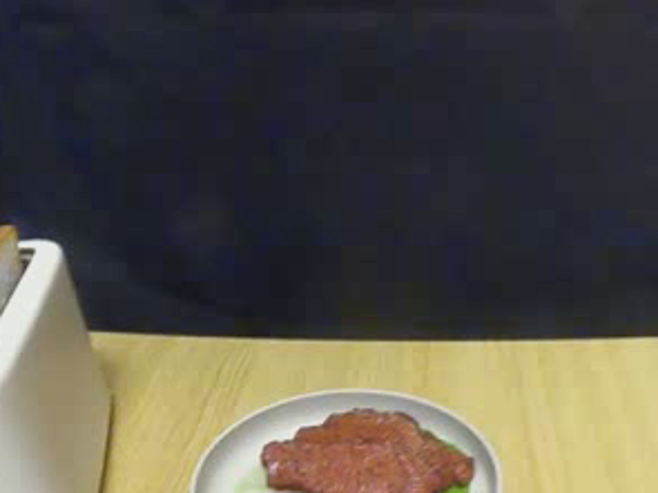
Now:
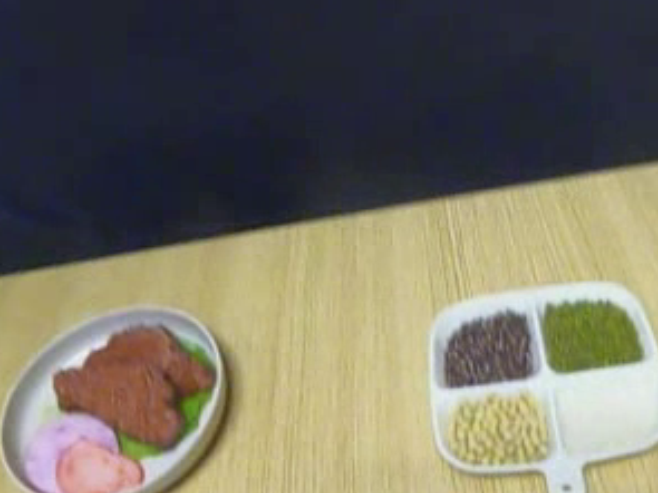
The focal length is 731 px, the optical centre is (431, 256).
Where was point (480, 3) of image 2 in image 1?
out of view
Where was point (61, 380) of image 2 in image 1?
[273, 452]
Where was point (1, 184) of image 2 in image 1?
[156, 240]
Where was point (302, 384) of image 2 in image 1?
[571, 488]
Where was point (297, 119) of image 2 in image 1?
[527, 232]
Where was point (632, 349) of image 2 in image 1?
out of view
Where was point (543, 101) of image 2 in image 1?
out of view
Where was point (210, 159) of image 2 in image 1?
[418, 259]
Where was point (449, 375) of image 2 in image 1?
out of view
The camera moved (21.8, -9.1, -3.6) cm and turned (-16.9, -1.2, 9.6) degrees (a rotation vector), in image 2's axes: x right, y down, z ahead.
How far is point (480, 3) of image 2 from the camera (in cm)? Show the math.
In image 1: out of view, so can't triangulate
Depth ≈ 60.8 cm
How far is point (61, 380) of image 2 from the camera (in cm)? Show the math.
In image 1: (273, 452)
Lens distortion: too large to triangulate
Depth ≈ 53.4 cm
